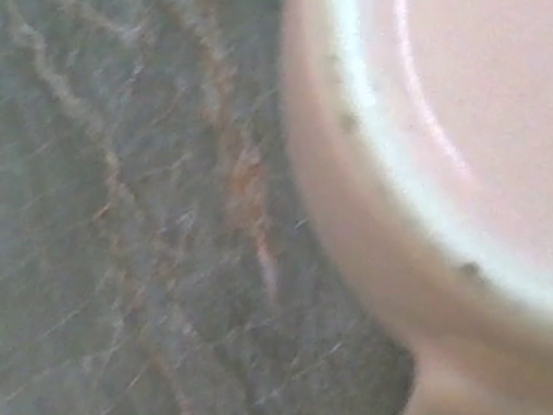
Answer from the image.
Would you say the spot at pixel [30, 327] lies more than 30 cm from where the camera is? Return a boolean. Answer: False
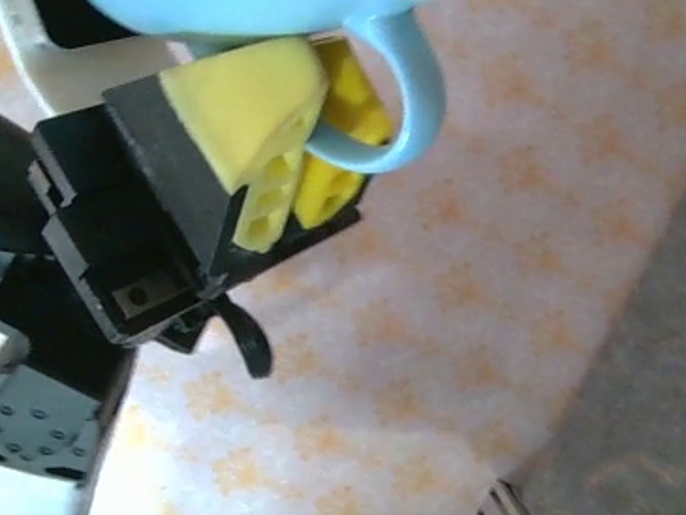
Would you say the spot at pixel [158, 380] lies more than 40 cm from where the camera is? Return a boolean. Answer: True
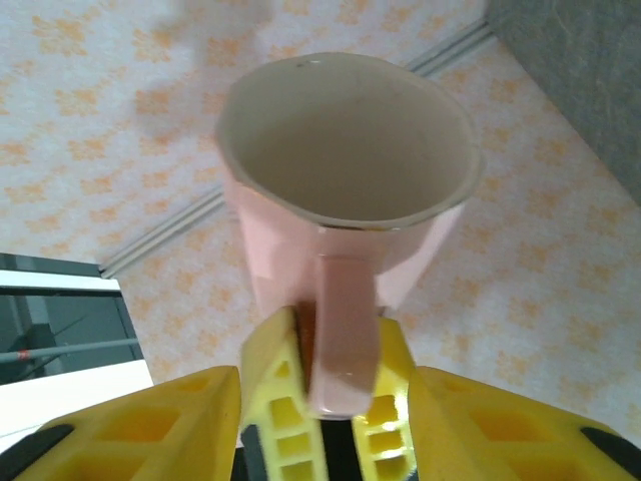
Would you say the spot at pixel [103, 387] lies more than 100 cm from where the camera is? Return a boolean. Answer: True
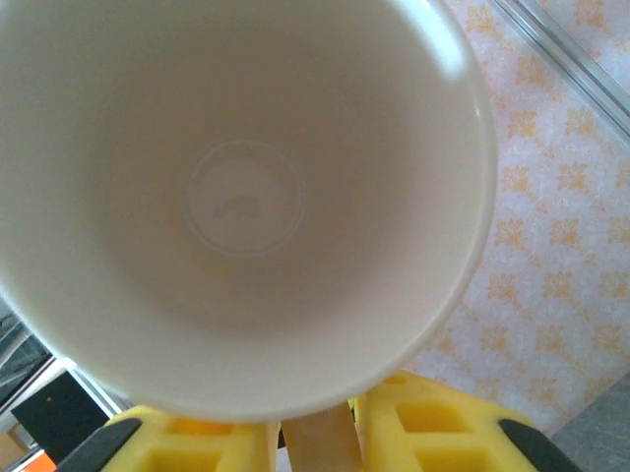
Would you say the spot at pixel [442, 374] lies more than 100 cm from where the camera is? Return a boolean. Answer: False
